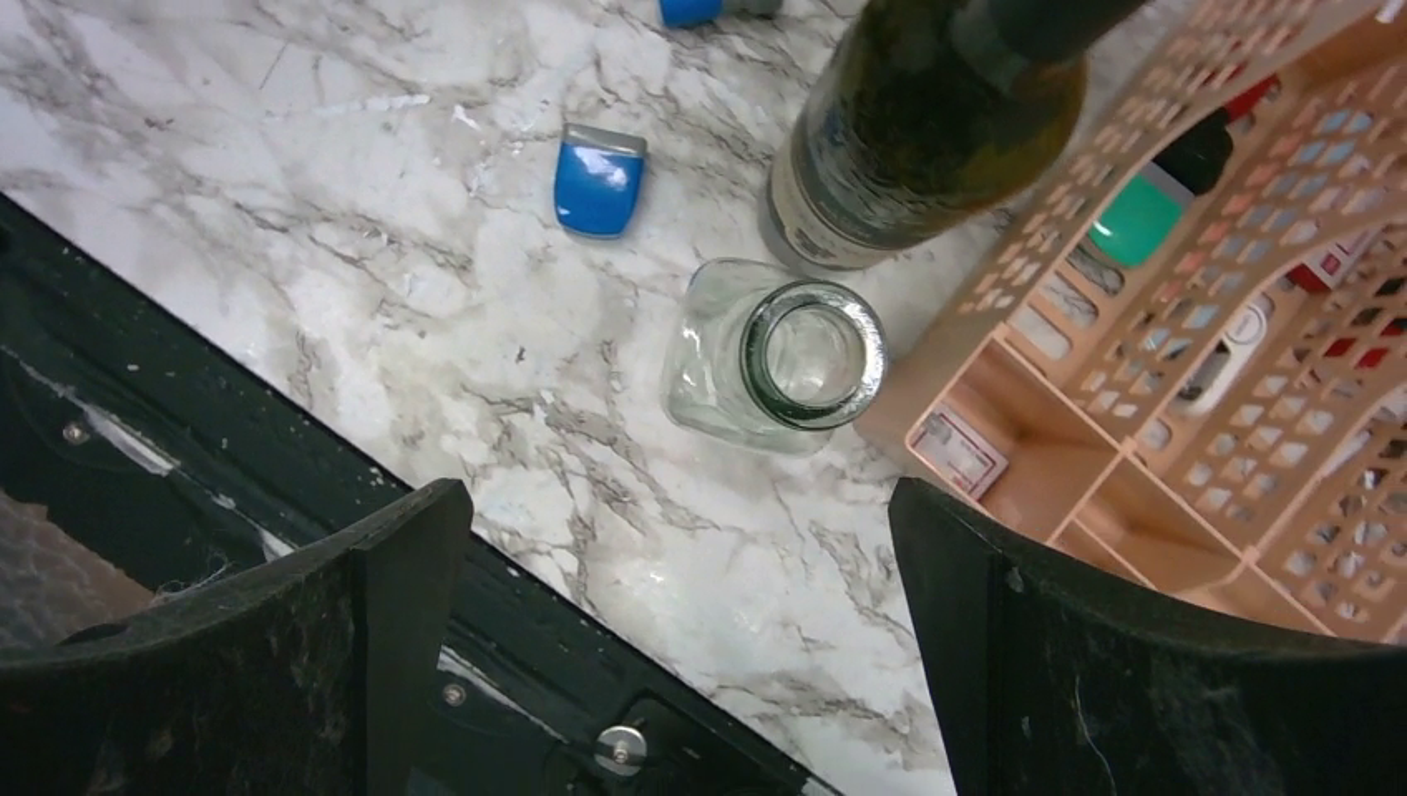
Question: In a depth map where nearer surfaces are rendered brighter, which of the blue cap seen at 598,156 or the dark green bottle seen at 934,125 would appear brighter?
Answer: the dark green bottle

Question: Someone behind the camera is looking at the dark green bottle seen at 934,125. Which way should they turn their head to see the blue cap seen at 598,156, left or right?
Answer: left

Question: Suppose the dark green bottle seen at 934,125 gets bumped rightward in the photo. Does that move it toward the centre?
Answer: no

Question: First claim: the blue cap seen at 598,156 is closer to the camera than the dark green bottle seen at 934,125. Second claim: the dark green bottle seen at 934,125 is closer to the camera than the blue cap seen at 598,156. Which should be accepted, the first claim or the second claim?
Answer: the second claim

